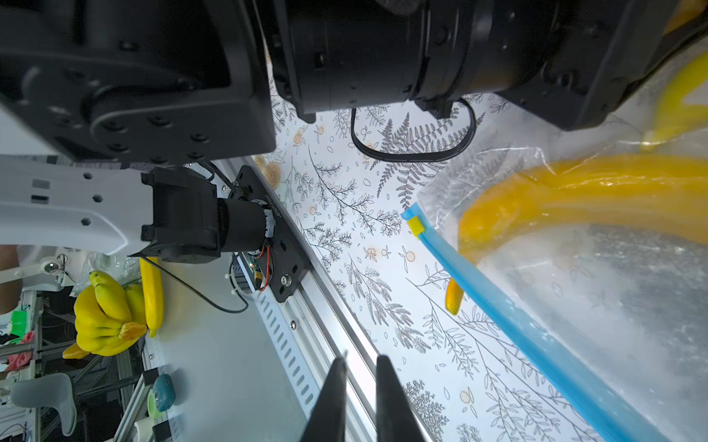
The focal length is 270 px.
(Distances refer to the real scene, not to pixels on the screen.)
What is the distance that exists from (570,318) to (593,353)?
0.021 m

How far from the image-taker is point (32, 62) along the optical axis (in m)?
0.066

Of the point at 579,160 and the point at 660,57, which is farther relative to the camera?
the point at 579,160

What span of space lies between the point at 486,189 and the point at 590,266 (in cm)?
7.7

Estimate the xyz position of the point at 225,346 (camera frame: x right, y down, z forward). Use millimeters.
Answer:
(-195, 177, 421)

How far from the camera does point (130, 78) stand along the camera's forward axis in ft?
0.242

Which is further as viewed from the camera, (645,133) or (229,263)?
(229,263)

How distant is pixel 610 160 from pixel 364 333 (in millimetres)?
225

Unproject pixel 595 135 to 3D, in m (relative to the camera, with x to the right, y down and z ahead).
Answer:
(0.152, -0.050, 0.170)

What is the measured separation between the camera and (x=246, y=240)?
33.4 centimetres

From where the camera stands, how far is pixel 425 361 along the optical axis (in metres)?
0.229

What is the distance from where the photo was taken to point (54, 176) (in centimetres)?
19.0

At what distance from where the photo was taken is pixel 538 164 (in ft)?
0.615

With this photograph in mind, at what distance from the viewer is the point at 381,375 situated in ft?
0.273

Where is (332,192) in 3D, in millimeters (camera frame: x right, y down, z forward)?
(-24, -30, 305)

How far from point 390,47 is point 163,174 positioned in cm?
24.5

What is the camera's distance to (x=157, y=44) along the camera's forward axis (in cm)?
7.2

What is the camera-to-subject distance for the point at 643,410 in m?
0.151

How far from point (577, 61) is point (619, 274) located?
124mm

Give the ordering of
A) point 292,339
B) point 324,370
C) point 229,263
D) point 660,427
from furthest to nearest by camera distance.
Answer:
point 229,263, point 292,339, point 324,370, point 660,427

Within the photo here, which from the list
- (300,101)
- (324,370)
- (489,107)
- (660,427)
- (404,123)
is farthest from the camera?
(324,370)

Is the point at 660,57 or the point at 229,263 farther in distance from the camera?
the point at 229,263

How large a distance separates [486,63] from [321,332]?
0.278 metres
